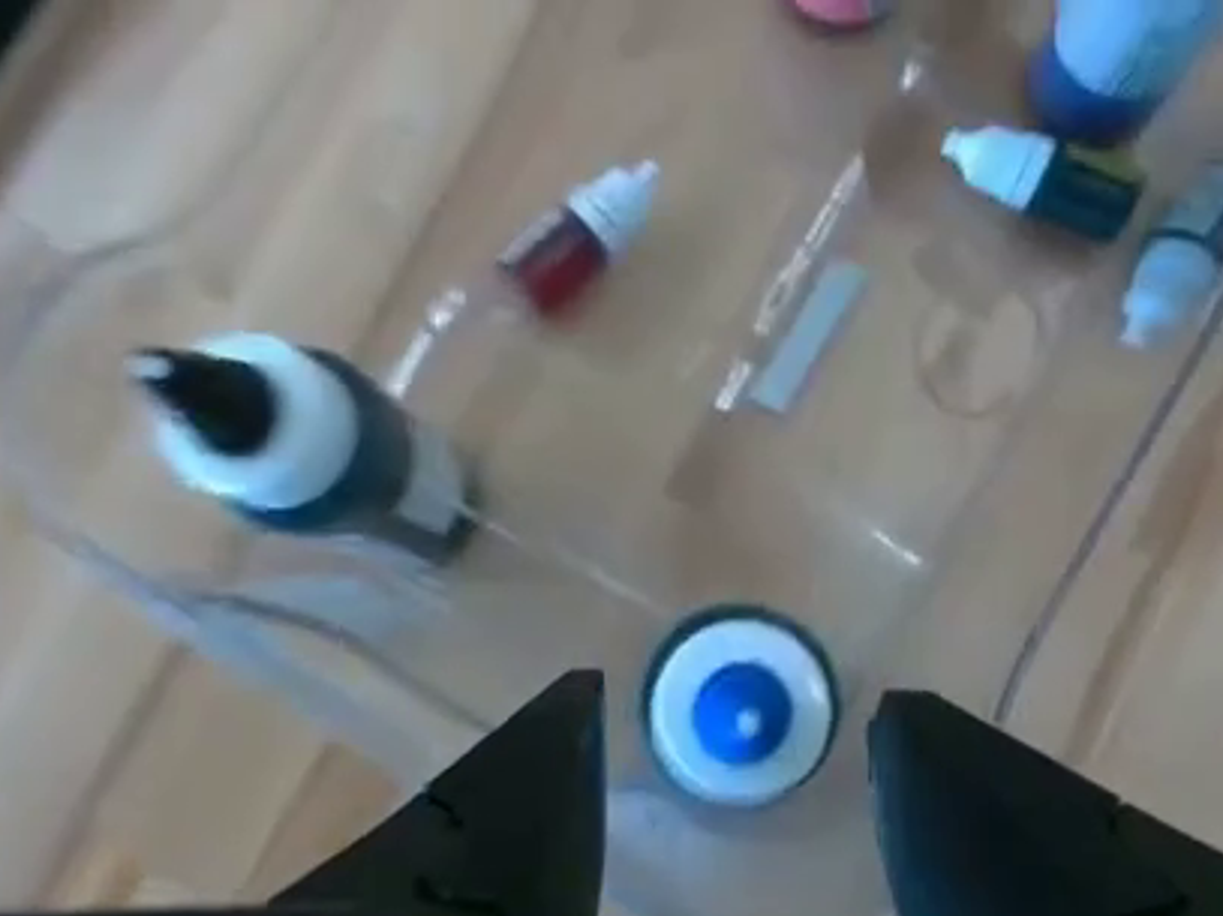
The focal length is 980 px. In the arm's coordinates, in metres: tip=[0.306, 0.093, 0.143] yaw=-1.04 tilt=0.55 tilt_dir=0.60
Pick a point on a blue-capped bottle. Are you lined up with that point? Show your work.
Blue-capped bottle: pixel (740, 713)
Going straight down, the gripper lands at: (728, 737)
Error right in the picture ≈ 0.004 m
Error up in the picture ≈ 0.006 m
Picture right, in the arm's axes = (cos(yaw), sin(yaw)) = (cos(-1.04), sin(-1.04)) = (0.506, -0.862)
Picture up, in the arm's axes = (-sin(yaw), cos(yaw)) = (0.862, 0.506)
Move = error right × picture right + error up × picture up = 0.004 × (0.506, -0.862) + 0.006 × (0.862, 0.506) = (0.007, 0.000) m
Target = tip + move = (0.306, 0.093) + (0.007, 0.000) = (0.313, 0.093) m
Length of the move = √(0.007² + 0.000²) = 0.007 m
Lined up (within 0.02 m)? 0.007 < 0.02, so yes
